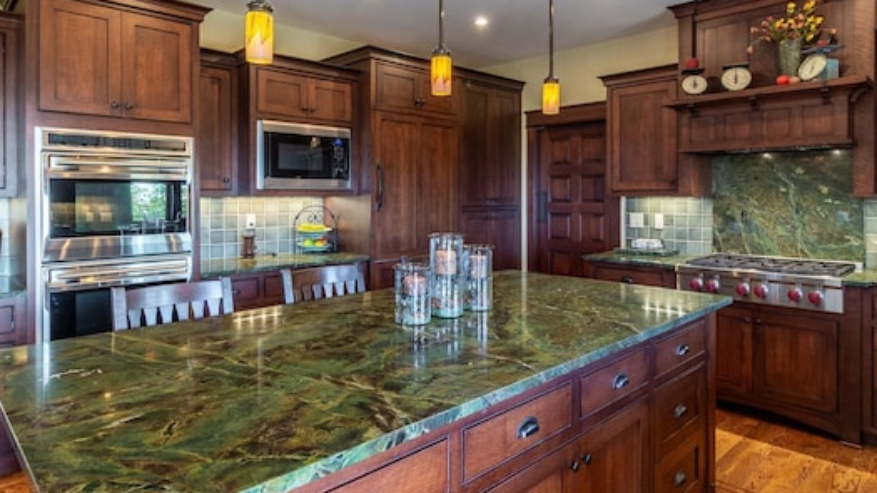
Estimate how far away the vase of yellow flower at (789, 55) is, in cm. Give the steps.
Opposite edges: (790, 39), (790, 77)
Actual size ≈ 23.5 cm
Size in the image = 77 - 39 = 38 px
Focal length ≈ 560 px
Distance = focal length · actual size / size in the image = 560 · 23.5 / 38 = 346.3 cm
